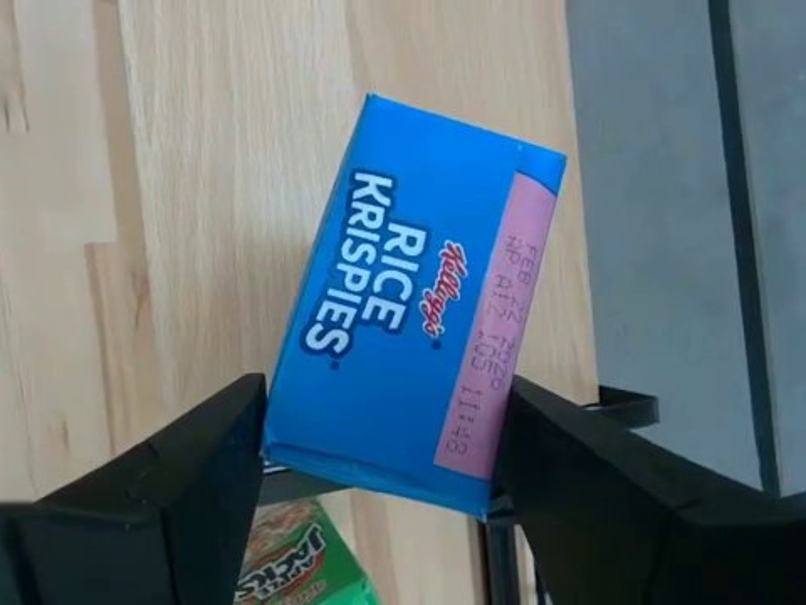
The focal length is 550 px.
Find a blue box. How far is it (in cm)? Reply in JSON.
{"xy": [413, 370], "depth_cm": 9.4}
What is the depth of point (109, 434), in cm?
34.1
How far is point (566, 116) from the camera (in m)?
0.25
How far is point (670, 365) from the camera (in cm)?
143.2
